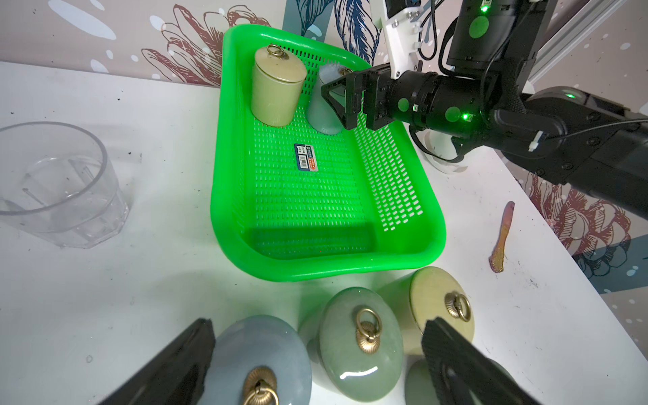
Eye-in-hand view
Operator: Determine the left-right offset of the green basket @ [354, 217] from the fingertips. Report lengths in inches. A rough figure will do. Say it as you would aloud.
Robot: Right: two inches.
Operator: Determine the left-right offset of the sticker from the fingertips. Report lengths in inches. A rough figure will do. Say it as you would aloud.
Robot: Left: one inch.
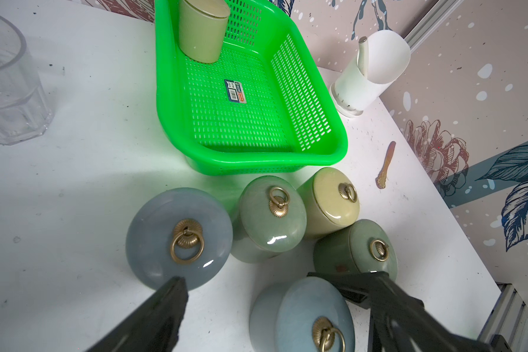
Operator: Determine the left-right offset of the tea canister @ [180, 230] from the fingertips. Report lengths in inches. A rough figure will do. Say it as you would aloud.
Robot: Left: three inches.
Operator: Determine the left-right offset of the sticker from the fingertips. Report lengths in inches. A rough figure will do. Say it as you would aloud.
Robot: Left: three inches.
